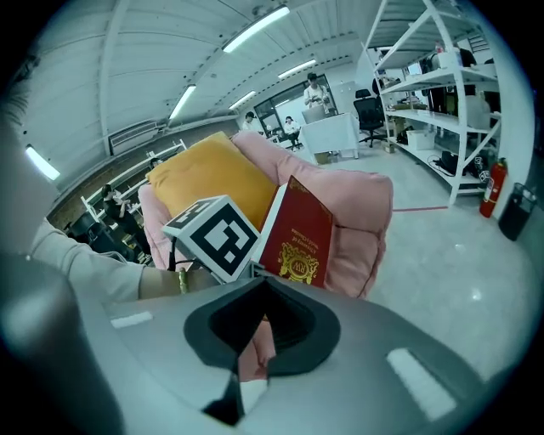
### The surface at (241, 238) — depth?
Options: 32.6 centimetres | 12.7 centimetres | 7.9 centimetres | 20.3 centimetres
12.7 centimetres

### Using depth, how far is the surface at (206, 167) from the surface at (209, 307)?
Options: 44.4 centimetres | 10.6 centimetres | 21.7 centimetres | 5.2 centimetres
44.4 centimetres

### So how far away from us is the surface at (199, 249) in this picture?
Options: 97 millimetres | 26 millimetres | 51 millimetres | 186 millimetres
97 millimetres

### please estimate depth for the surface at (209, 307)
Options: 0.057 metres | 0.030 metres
0.057 metres

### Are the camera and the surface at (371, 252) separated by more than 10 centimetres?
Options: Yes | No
Yes

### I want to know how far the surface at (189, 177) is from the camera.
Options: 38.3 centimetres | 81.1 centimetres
38.3 centimetres

